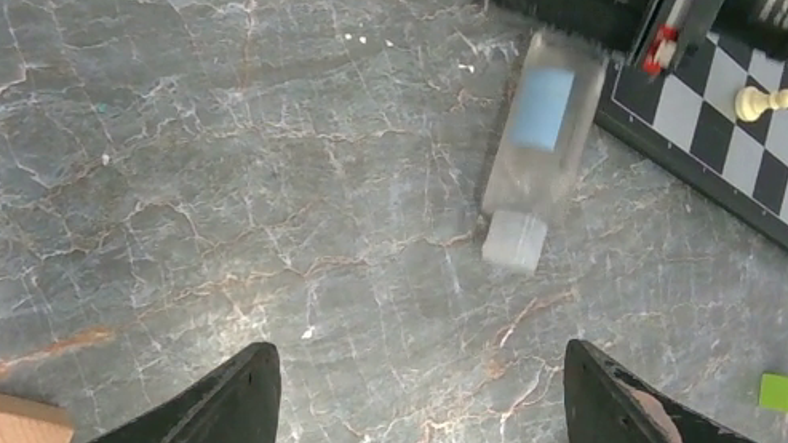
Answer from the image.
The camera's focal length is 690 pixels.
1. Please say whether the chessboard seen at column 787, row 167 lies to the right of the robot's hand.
yes
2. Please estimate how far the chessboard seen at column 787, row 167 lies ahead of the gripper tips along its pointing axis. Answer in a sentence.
The gripper's remaining advance to be level with the chessboard seen at column 787, row 167 is 26.6 cm.
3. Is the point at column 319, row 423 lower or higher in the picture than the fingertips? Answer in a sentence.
In the picture, the point at column 319, row 423 appears lower than the fingertips.
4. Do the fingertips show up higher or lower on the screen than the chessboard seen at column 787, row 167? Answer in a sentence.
The fingertips are lower in the image.
